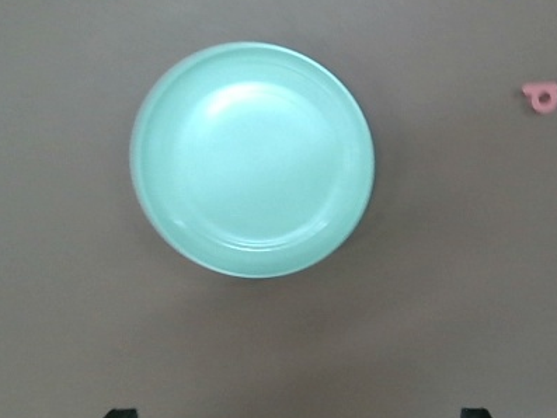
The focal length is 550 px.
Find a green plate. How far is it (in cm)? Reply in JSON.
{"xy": [254, 153], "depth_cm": 46.9}
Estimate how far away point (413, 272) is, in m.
0.51
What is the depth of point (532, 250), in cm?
51.7
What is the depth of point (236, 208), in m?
0.48
